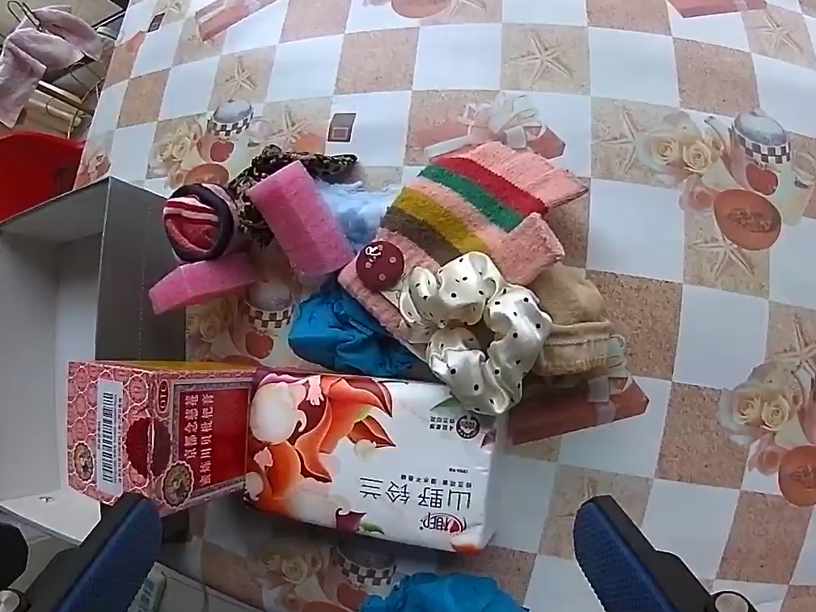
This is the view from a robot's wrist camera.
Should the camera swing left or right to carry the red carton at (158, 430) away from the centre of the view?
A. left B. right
B
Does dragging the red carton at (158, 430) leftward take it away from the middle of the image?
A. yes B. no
A
